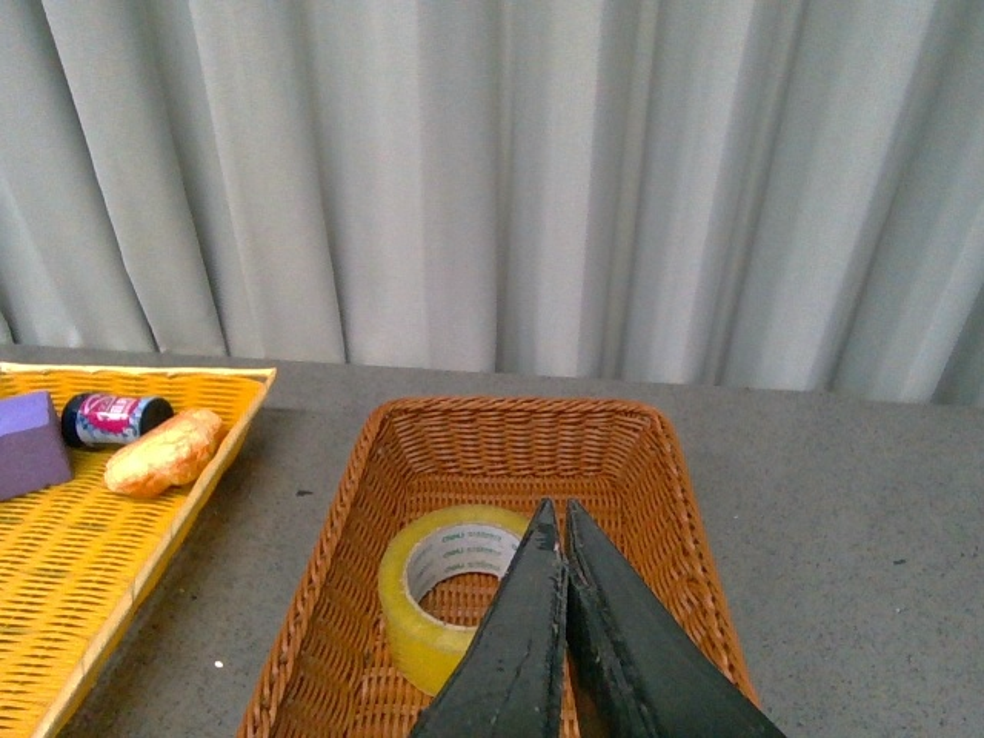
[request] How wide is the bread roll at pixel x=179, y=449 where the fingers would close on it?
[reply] 4.9 centimeters
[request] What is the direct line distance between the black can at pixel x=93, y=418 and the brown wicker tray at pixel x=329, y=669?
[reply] 34.3 centimeters
